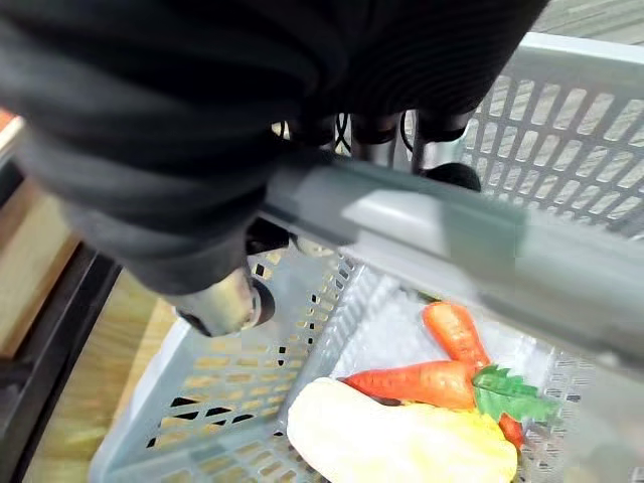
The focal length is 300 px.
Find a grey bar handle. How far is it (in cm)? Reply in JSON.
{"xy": [559, 281], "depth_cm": 5.6}
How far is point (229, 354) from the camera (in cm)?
21.7
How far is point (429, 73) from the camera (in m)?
0.067
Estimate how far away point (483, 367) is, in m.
0.259
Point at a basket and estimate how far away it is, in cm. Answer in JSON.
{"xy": [555, 138], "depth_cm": 20.1}
